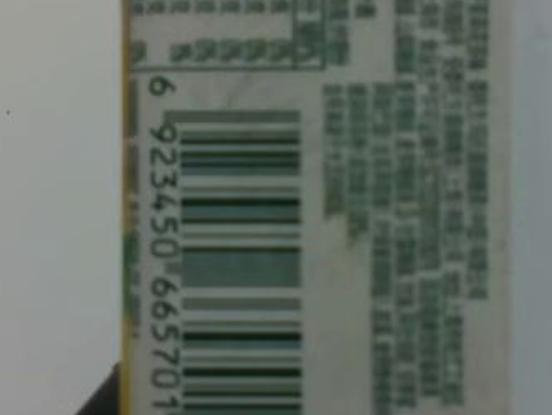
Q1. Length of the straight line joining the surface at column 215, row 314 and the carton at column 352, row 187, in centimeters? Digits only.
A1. 1.5

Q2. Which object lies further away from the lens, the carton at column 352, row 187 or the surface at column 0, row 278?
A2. surface at column 0, row 278

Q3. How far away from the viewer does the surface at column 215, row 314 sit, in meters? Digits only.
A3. 0.083

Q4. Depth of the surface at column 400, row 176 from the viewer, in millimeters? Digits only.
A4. 82

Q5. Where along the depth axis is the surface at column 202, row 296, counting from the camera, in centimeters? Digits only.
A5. 8.3

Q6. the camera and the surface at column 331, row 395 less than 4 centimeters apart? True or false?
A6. false

